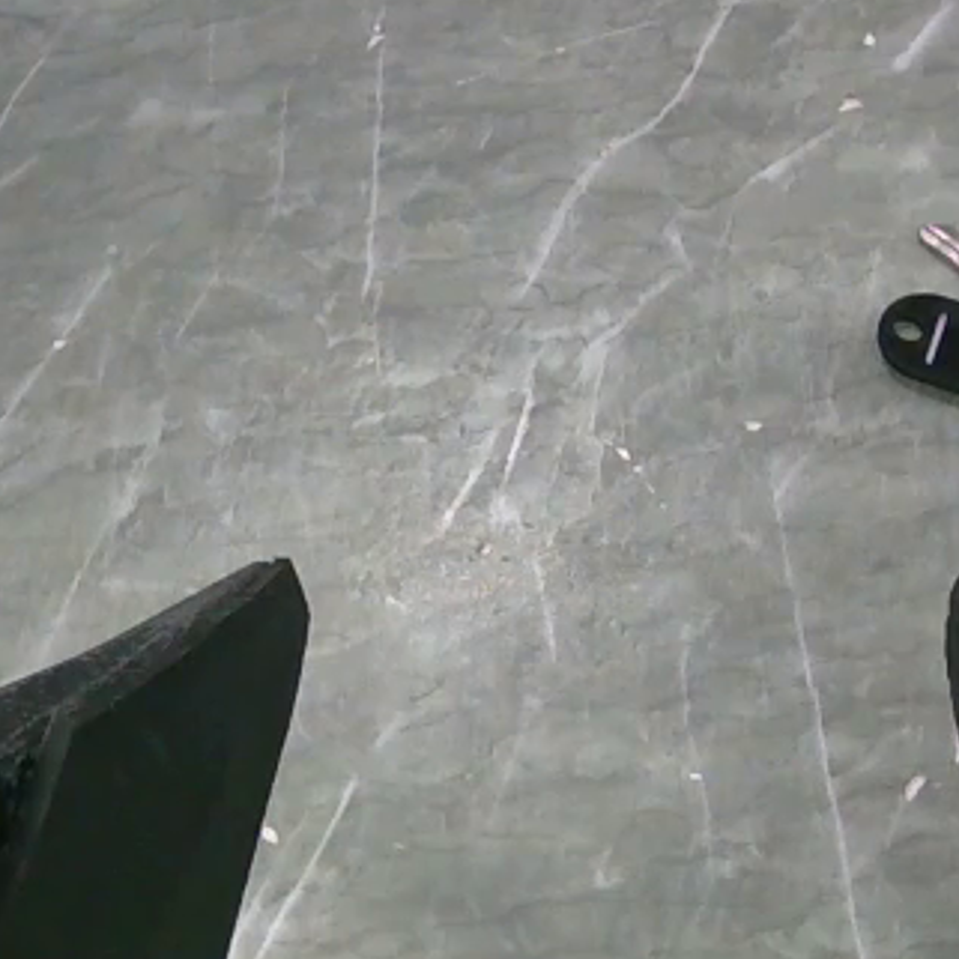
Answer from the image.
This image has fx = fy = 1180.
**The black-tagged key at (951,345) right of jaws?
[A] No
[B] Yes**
B

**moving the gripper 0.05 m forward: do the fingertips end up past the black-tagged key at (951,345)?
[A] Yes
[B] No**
B

